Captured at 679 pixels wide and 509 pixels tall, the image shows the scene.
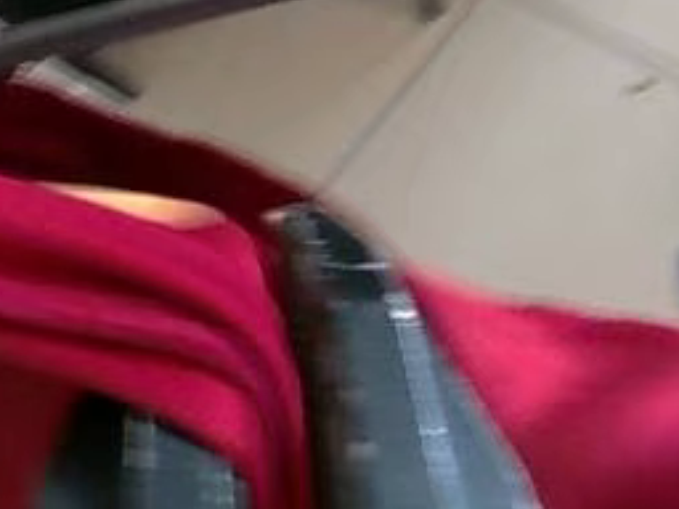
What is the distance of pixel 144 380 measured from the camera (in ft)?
0.23

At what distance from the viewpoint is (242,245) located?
85 mm

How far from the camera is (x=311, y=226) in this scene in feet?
0.30

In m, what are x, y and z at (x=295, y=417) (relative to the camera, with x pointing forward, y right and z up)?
(0.076, -0.003, -0.011)

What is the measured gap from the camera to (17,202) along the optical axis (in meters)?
0.08

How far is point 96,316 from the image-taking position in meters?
0.07

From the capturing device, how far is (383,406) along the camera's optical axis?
0.07 metres

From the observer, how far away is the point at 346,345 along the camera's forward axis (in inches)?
3.07

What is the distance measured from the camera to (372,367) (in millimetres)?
77

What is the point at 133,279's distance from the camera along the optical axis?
0.08 m
